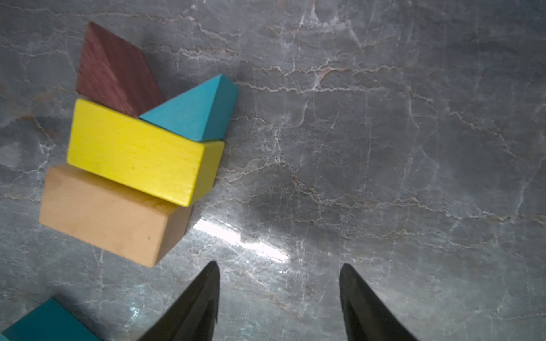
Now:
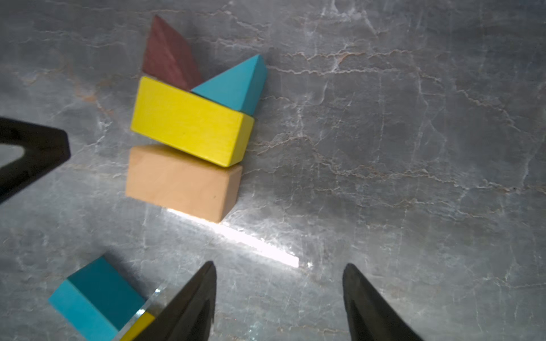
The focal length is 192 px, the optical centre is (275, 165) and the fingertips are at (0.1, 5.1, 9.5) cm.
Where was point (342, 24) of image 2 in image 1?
[324, 35]
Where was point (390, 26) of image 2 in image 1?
[378, 39]
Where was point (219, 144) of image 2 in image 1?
[176, 180]
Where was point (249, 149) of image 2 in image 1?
[220, 176]
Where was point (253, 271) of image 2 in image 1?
[228, 310]
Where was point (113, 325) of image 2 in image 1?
out of view
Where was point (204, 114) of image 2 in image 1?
[156, 146]
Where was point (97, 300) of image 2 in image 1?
out of view
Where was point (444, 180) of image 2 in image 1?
[435, 209]
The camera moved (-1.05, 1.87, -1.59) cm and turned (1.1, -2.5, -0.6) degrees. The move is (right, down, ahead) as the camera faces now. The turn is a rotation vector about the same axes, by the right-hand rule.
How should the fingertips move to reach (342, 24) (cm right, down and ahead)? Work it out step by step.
Same point in image 1: (324, 35)
Lens distortion: small, but non-square pixels can throw off triangulation
Estimated depth ≈ 11.9 cm
Right of the camera ≈ 4.1 cm
Down from the camera ≈ -8.2 cm
From the fingertips = (right, down, depth) - fingertips = (4.1, -8.2, 11.9) - (0.1, 5.1, 9.5) = (4.0, -13.3, 2.4) cm
If I closed now, would that point be between the fingertips? no
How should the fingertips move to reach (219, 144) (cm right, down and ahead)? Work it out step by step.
Same point in image 1: (176, 180)
Lens distortion: small
Corrected for the turn = (176, 180) rotated by (-1.1, 2.5, 0.6) degrees = (186, 182)
Disparity in y = 182 - 144 = 38 px
Pixels from centre = 182 - 165 = 17 px
Depth = (focal length × move down - pixels from centre × move ahead) / disparity = (192 × 1.87 - 17 × (-1.59)) / 38 = (359.04 - (-27.03)) / 38 = 386.07 / 38 = 10.2 cm
Right of the camera = (x - centre x) × depth / focal length = (219 - 275) × 10.2 / 192 = -3.0 cm
Down from the camera = (y - centre y) × depth / focal length = (144 - 165) × 10.2 / 192 = -1.1 cm
From the fingertips = (right, down, depth) - fingertips = (-3.0, -1.1, 10.2) - (0.1, 5.1, 9.5) = (-3.1, -6.2, 0.7) cm
If I closed now, would that point be between the fingertips? no
